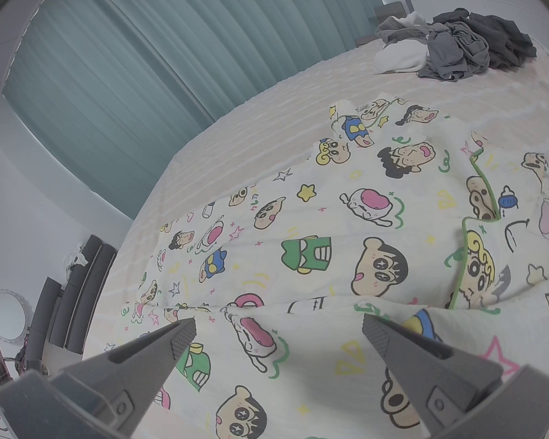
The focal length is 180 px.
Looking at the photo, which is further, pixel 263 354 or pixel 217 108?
pixel 217 108

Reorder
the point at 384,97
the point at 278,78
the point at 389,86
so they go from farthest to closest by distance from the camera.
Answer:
the point at 278,78
the point at 389,86
the point at 384,97

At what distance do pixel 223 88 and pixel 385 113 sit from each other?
1.37 meters

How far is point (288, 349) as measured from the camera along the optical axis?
107 millimetres

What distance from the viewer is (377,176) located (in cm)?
16.8

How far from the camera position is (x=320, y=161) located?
0.21m

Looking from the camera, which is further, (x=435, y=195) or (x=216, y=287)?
(x=216, y=287)

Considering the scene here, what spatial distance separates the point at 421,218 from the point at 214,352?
0.691ft

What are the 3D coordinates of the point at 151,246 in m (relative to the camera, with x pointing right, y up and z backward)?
(-0.296, -0.062, -0.374)

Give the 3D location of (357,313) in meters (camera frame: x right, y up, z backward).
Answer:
(0.055, -0.060, -0.100)

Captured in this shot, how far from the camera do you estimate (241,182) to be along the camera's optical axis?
318 mm

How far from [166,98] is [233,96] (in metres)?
0.55

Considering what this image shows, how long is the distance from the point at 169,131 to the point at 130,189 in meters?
0.92

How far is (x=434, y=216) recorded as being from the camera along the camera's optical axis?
11.7 cm

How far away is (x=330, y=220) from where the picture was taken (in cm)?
16.5

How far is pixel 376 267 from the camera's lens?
11.7cm

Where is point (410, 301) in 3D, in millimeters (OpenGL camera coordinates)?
(86, -50, -88)

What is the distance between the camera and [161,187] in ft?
2.47

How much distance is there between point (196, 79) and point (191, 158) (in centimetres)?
86.9

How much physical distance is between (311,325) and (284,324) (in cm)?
2.1

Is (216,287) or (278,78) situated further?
(278,78)

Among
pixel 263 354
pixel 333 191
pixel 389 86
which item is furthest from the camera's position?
pixel 389 86

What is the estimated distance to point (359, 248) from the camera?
13.3 centimetres
